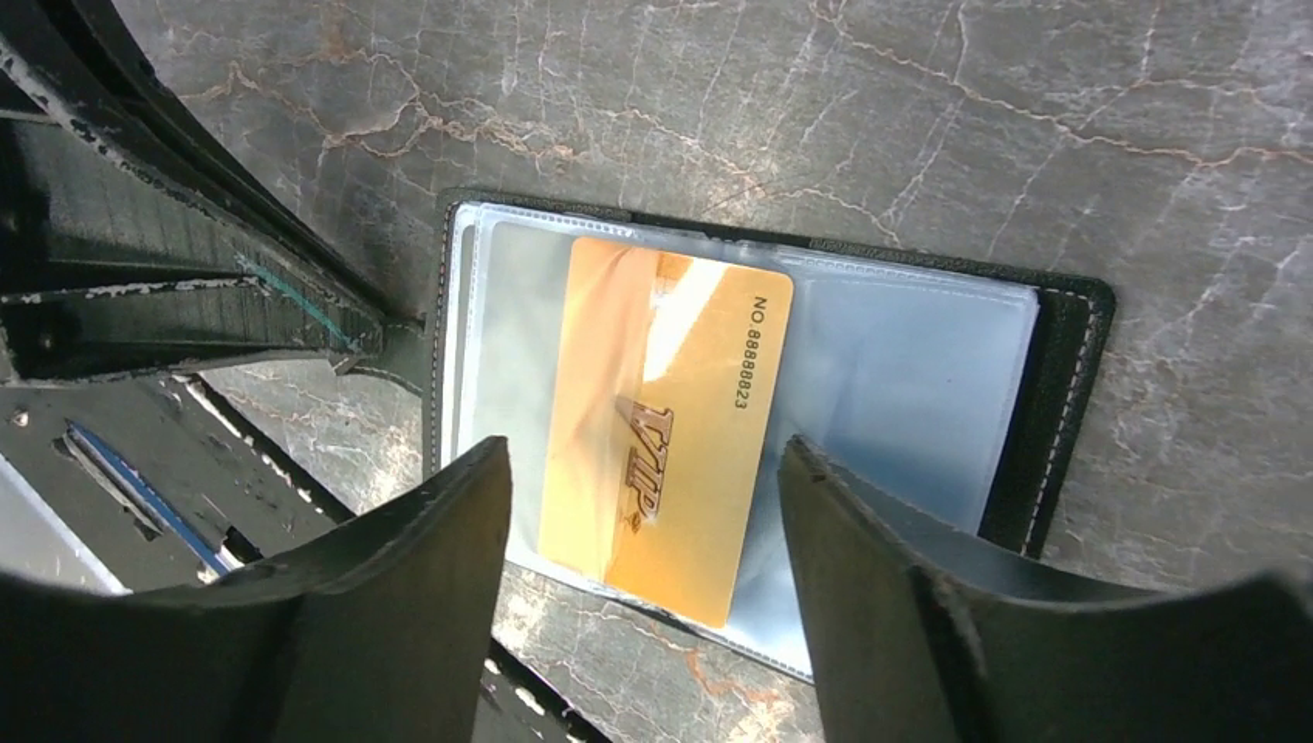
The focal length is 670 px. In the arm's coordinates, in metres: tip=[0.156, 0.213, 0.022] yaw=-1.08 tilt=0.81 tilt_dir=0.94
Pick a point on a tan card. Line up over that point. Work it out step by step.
Tan card: at (677, 318)
Going straight down, the gripper lands at: (660, 440)
Error right in the picture ≈ 0.004 m
Error up in the picture ≈ 0.029 m
Picture right, in the arm's axes = (cos(yaw), sin(yaw)) = (cos(-1.08), sin(-1.08)) = (0.471, -0.882)
Picture up, in the arm's axes = (-sin(yaw), cos(yaw)) = (0.882, 0.471)
Move = error right × picture right + error up × picture up = 0.004 × (0.471, -0.882) + 0.029 × (0.882, 0.471) = (0.027, 0.010) m
Goal = tip + move = (0.156, 0.213) + (0.027, 0.010) = (0.183, 0.223) m
Length of the move = √(0.027² + 0.010²) = 0.029 m
Lined up before moving (within 0.02 m)? 0.029 ≥ 0.02, so no
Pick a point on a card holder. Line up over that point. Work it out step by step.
Card holder: at (1059, 305)
Going straight down, the gripper lands at: (660, 440)
Error right in the picture ≈ 0.079 m
Error up in the picture ≈ 0.034 m
Picture right, in the arm's axes = (cos(yaw), sin(yaw)) = (cos(-1.08), sin(-1.08)) = (0.471, -0.882)
Picture up, in the arm's axes = (-sin(yaw), cos(yaw)) = (0.882, 0.471)
Move = error right × picture right + error up × picture up = 0.079 × (0.471, -0.882) + 0.034 × (0.882, 0.471) = (0.067, -0.054) m
Goal = tip + move = (0.156, 0.213) + (0.067, -0.054) = (0.223, 0.159) m
Length of the move = √(0.067² + (-0.054)²) = 0.086 m
Lined up before moving (within 0.02 m)? 0.086 ≥ 0.02, so no
